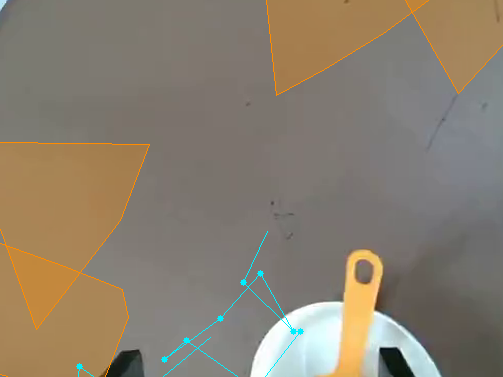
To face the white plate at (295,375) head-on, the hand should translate 15 millimetres right and 70 millimetres down.
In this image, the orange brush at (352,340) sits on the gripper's right.
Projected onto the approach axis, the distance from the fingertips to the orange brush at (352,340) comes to 83 millimetres.
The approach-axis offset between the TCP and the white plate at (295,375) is 109 millimetres.
